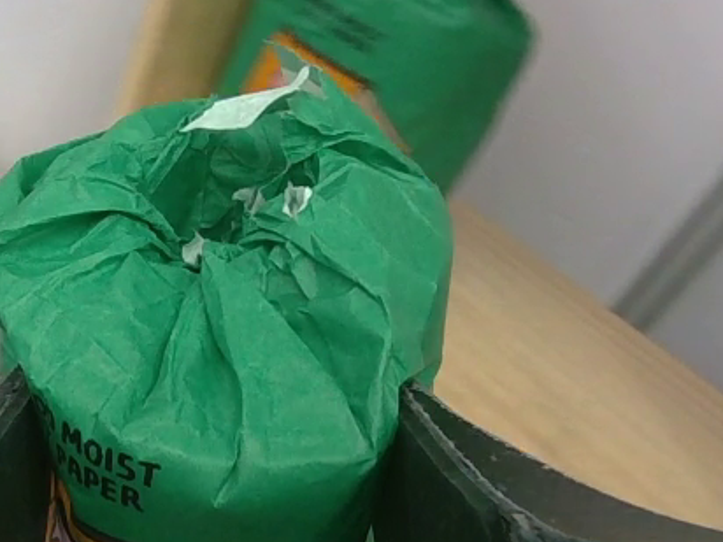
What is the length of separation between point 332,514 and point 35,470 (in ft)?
0.144

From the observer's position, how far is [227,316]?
0.114m

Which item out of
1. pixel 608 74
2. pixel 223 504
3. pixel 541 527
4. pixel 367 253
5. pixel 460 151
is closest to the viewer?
pixel 541 527

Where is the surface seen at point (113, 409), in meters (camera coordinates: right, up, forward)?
(-0.034, -0.019, 0.100)

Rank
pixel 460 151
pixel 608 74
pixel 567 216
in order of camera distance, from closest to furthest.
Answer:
pixel 460 151
pixel 608 74
pixel 567 216

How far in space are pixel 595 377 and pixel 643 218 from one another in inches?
13.58

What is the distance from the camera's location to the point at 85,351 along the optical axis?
107mm

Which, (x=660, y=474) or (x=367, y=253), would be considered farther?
(x=660, y=474)

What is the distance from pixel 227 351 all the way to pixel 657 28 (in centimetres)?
56.4

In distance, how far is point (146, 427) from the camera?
9.9cm

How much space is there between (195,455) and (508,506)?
0.133 feet

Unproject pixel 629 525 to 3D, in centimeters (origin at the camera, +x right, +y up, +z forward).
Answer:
(2.4, -2.3, 7.3)

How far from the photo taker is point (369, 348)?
11.7 centimetres

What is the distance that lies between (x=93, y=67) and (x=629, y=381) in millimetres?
416

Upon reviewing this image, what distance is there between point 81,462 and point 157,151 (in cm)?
6.5

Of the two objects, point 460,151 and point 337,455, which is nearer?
point 337,455

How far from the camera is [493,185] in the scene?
2.102ft

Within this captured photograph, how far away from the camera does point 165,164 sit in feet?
0.467

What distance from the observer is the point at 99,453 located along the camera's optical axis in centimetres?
10.0

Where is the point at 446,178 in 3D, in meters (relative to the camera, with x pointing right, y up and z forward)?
(0.032, 0.037, 0.317)

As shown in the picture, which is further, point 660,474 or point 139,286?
point 660,474

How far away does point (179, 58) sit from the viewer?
0.331m

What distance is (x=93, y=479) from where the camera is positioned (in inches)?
4.03
